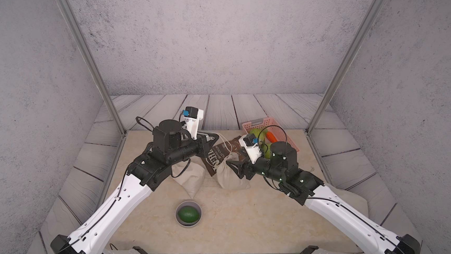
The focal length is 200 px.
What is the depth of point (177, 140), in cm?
49.1
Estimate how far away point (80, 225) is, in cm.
85.8
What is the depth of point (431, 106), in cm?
59.1
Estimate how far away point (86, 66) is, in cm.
91.9
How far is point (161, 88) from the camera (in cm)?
105.5
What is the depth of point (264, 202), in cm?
93.2
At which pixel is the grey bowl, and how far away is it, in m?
(189, 213), 0.827 m
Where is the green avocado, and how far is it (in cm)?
(189, 214), 82.7 cm
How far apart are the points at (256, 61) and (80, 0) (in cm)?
76.2
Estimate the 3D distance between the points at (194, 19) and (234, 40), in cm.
19.0
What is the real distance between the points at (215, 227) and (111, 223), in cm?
54.8
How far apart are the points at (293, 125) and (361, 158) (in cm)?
44.0
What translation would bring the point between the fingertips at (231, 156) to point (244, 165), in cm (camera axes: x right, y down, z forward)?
2.7, 2.3, -9.6
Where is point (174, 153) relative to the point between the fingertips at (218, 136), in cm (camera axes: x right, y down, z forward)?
-12.6, 5.0, -11.8
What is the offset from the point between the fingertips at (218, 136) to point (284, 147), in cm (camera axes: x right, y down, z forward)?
17.7, 3.4, -9.2
